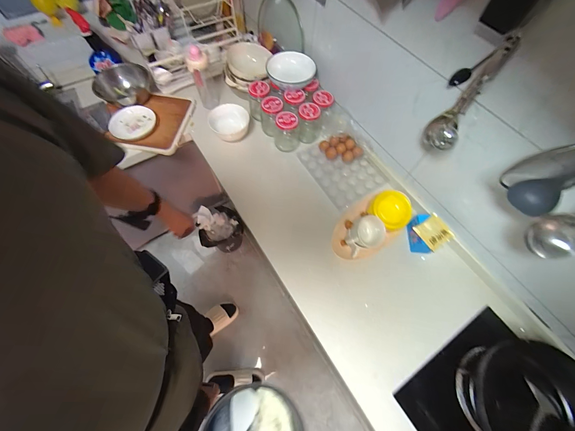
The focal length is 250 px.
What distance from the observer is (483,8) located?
0.461 m

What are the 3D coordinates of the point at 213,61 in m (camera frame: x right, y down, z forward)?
(-0.328, -0.677, 1.078)

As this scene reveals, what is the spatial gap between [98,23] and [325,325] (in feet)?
4.796

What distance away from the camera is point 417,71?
2.130 ft

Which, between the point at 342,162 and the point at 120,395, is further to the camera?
the point at 342,162

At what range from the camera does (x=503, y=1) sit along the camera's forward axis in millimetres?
431

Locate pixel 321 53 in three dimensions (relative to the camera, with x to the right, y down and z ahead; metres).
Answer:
(0.136, -0.644, 0.975)

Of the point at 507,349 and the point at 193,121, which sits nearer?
the point at 507,349

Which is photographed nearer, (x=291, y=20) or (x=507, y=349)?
(x=507, y=349)

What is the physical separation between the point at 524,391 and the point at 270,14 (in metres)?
1.485

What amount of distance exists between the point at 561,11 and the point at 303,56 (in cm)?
69.9

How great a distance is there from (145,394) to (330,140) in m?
0.892

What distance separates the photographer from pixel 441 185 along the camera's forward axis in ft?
2.524

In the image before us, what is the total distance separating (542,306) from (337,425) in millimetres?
1065

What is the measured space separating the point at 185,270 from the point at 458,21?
165.1 cm

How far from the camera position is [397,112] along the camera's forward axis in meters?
0.804

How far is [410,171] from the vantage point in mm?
828

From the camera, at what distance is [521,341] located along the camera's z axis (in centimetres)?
59.7

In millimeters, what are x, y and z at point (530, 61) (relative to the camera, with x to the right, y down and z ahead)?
(448, -285, 451)

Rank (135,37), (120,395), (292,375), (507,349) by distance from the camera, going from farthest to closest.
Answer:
(292,375) → (135,37) → (507,349) → (120,395)

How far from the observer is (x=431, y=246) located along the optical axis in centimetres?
71.8

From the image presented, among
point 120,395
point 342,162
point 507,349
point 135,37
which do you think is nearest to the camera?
point 120,395

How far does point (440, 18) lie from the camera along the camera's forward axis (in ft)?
1.813
